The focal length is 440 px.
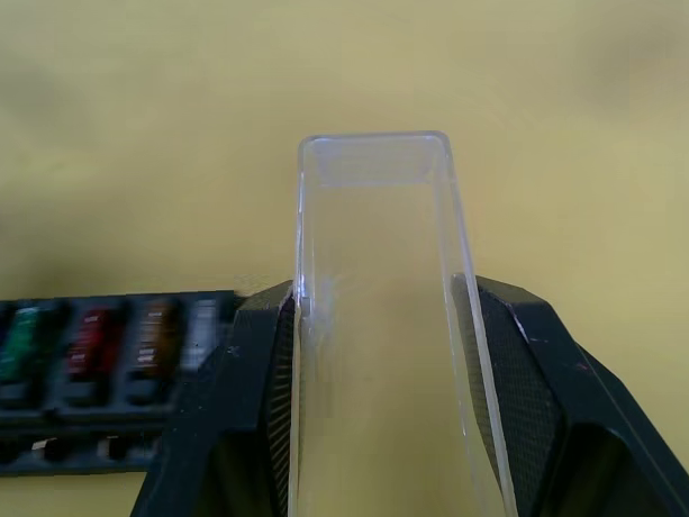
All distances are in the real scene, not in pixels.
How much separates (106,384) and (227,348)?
2.62 inches

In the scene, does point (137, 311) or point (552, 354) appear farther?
point (137, 311)

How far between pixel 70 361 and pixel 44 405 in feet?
0.04

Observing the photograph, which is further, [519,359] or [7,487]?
[7,487]

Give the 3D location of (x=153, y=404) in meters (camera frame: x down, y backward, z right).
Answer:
(0.036, -0.111, -0.048)

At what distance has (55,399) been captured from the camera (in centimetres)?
11.1

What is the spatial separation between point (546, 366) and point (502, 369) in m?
0.01

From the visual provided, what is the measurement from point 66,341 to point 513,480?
0.11 m

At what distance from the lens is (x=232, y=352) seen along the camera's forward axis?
0.07 m

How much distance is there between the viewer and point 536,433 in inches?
2.51

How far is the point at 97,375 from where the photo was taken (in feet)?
0.37

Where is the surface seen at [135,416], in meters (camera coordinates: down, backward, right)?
(0.040, -0.111, -0.053)

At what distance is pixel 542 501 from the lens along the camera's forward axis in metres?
0.06

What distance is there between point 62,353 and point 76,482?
42 mm

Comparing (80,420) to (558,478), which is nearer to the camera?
(558,478)

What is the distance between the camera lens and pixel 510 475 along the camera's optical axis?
70 millimetres

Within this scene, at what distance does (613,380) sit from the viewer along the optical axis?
6.3cm

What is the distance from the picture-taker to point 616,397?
0.06 meters

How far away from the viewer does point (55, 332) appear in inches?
4.80

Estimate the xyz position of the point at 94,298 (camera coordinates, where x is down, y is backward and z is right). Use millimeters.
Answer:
(11, -127, -72)
